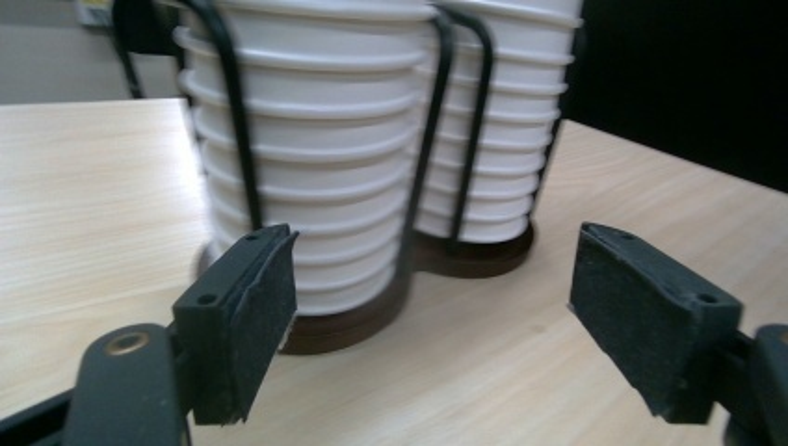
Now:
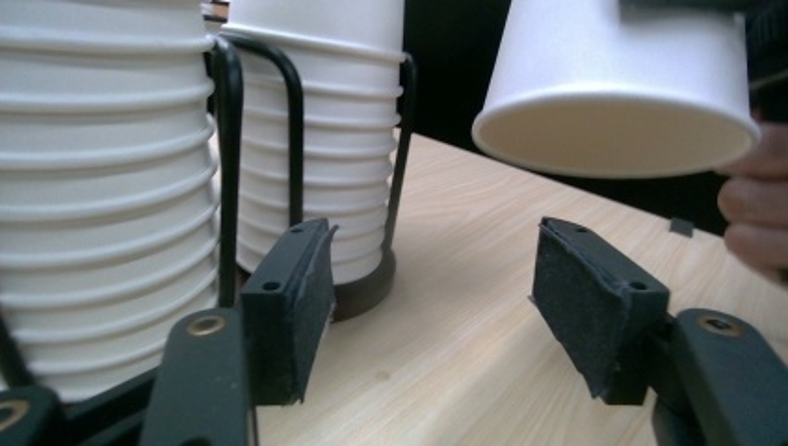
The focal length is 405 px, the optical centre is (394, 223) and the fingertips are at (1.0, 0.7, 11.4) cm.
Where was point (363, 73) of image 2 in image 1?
[543, 39]
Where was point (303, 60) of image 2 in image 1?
[499, 27]
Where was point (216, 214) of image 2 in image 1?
[410, 170]
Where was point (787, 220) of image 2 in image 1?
out of view
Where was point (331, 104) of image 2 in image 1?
[513, 70]
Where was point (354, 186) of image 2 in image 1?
[517, 150]
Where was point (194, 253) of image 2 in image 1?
[388, 205]
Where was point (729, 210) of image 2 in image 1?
out of view
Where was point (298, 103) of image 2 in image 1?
[488, 68]
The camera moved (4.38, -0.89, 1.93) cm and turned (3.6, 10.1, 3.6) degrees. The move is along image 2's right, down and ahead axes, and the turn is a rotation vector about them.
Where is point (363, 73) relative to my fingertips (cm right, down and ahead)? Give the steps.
Match in image 1: (543, 39)
Lens distortion: small
Corrected for the turn = (543, 39) rotated by (-3.6, -10.1, -3.6) degrees = (453, 70)
Shift in x = 453 − 363 = 90 px
Pixels from centre = 453 − 394 = 59 px
Depth = (focal length × move right − pixels from centre × move ahead) / shift = (405 × 4.38 − 59 × 1.93) / 90 = (1773.9 − 113.87) / 90 = 1660.03 / 90 = 18.4 cm
Right of the camera = (x − centre x) × depth / focal length = (363 − 394) × 18.4 / 405 = -1.4 cm
Down from the camera = (y − centre y) × depth / focal length = (73 − 223) × 18.4 / 405 = -6.8 cm
From the fingertips = (right, down, depth) − fingertips = (-1.4, -6.8, 18.4) − (1.0, 0.7, 11.4) = (-2.4, -7.5, 7.0) cm
Between the fingers? no
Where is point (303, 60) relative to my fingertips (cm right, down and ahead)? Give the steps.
Match in image 1: (499, 27)
Lens distortion: small
Corrected for the turn = (499, 27) rotated by (-3.6, -10.1, -3.6) degrees = (413, 59)
Shift in x = 413 − 303 = 110 px
Pixels from centre = 413 − 394 = 19 px
Depth = (focal length × move right − pixels from centre × move ahead) / shift = (405 × 4.38 − 19 × 1.93) / 110 = (1773.9 − 36.67) / 110 = 1737.23 / 110 = 15.8 cm
Right of the camera = (x − centre x) × depth / focal length = (303 − 394) × 15.8 / 405 = -3.6 cm
Down from the camera = (y − centre y) × depth / focal length = (60 − 223) × 15.8 / 405 = -6.4 cm
From the fingertips = (right, down, depth) − fingertips = (-3.6, -6.4, 15.8) − (1.0, 0.7, 11.4) = (-4.6, -7.1, 4.4) cm
Between the fingers? no
